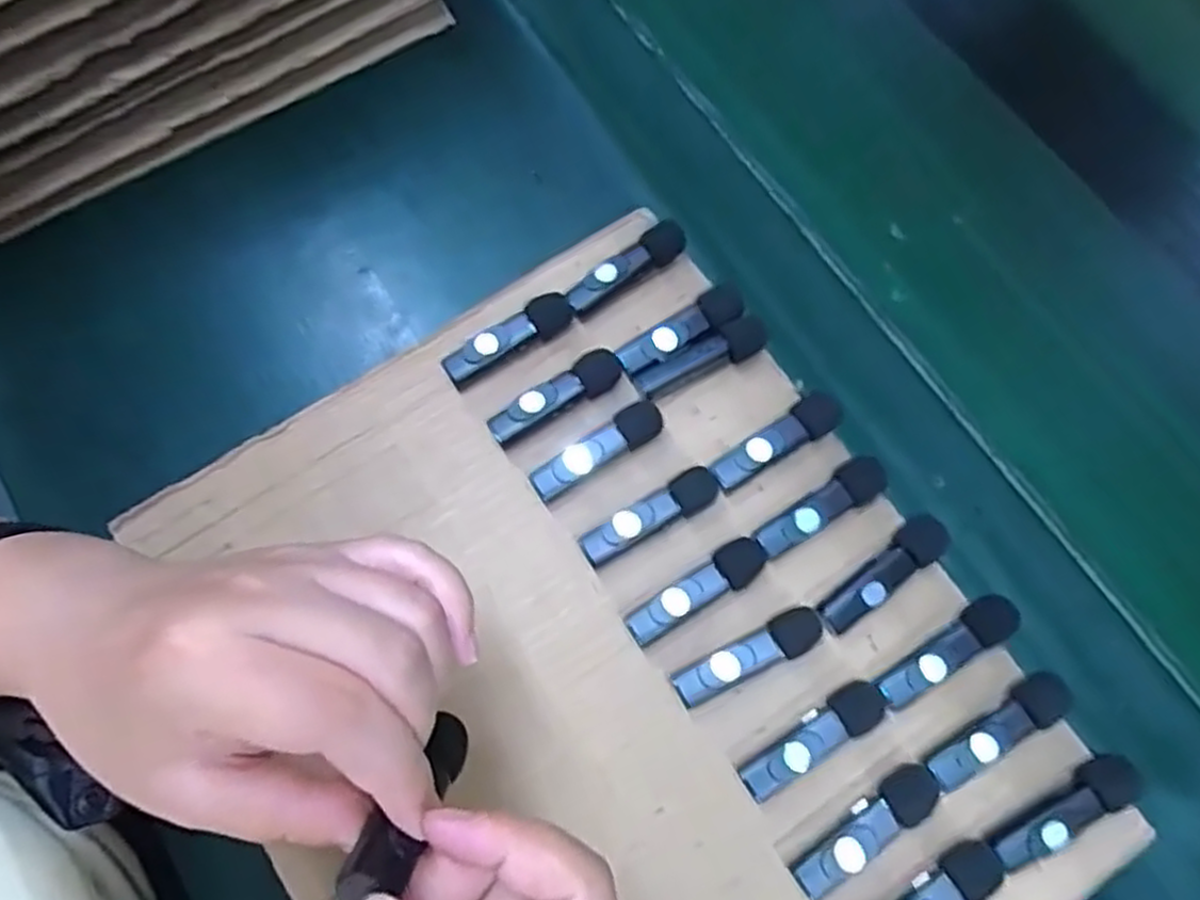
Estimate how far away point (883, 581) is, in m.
0.324
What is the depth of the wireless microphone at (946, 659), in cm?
32.4
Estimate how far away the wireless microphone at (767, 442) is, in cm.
35.0
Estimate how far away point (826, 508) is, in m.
0.335
